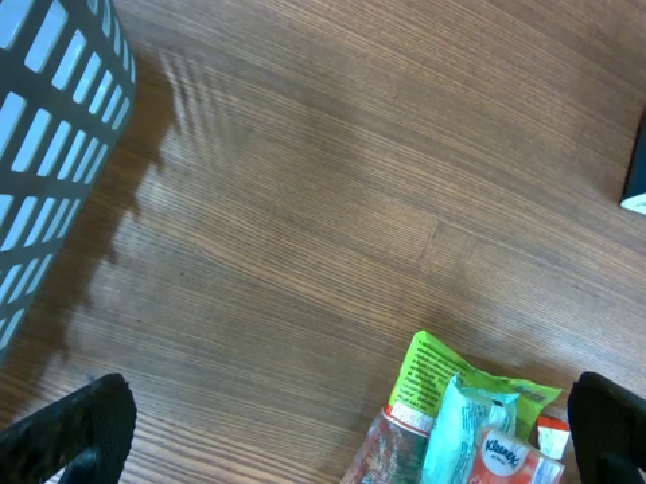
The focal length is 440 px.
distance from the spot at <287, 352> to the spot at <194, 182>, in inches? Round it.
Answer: 6 in
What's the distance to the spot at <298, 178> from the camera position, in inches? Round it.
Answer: 13 in
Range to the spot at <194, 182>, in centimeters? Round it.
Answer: 33 cm
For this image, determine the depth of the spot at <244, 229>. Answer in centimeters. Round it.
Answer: 33 cm
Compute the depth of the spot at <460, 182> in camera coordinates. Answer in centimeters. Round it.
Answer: 35 cm
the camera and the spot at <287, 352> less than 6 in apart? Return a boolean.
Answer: False
